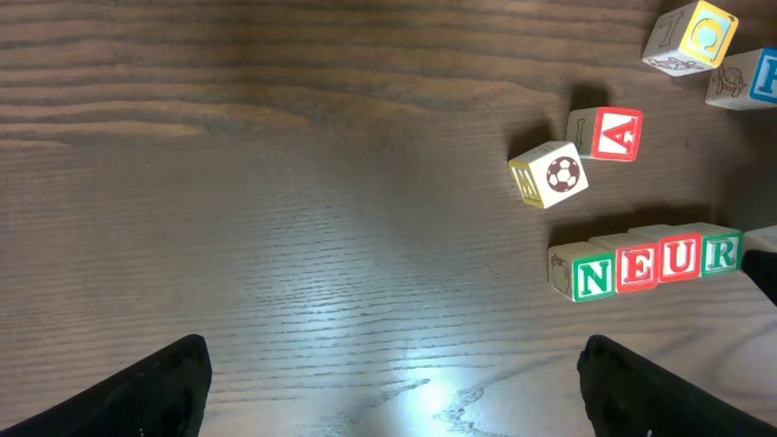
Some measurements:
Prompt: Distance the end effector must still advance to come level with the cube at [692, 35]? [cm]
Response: 18.0 centimetres

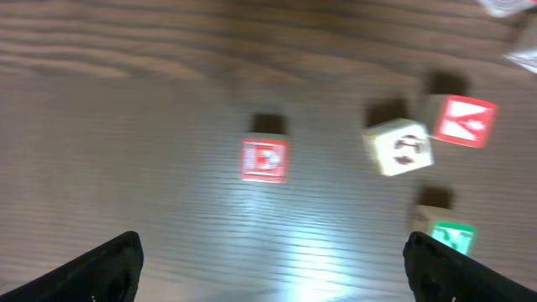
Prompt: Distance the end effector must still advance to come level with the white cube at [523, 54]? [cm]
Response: 12.3 centimetres

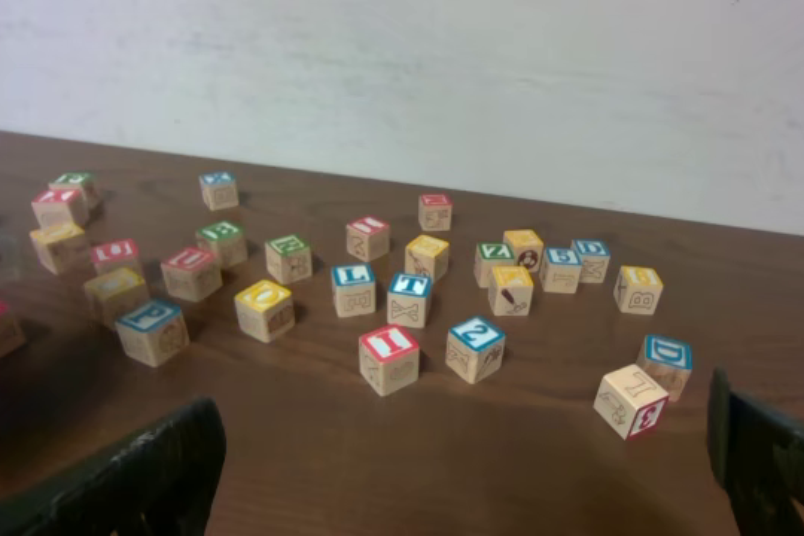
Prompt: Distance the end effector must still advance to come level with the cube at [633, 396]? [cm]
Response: 16.6 centimetres

